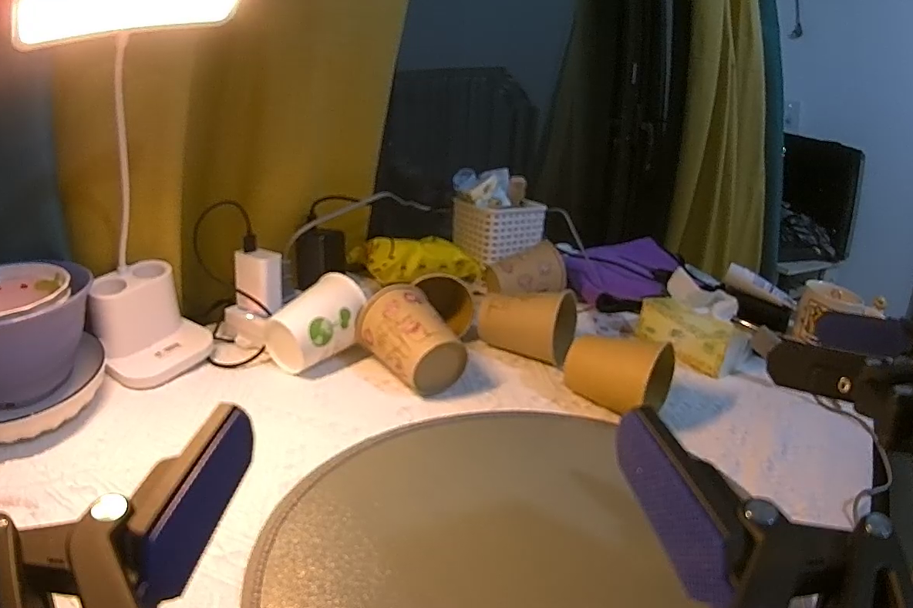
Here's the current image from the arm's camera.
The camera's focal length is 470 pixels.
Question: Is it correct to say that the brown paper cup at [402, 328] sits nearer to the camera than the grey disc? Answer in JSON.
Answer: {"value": "no"}

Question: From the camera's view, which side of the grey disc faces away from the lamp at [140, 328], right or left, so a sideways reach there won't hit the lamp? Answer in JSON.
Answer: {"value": "right"}

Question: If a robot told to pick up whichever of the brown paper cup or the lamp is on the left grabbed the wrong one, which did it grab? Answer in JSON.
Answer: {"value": "the brown paper cup"}

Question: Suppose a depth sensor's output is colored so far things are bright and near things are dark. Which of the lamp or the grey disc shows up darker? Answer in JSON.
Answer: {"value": "the grey disc"}

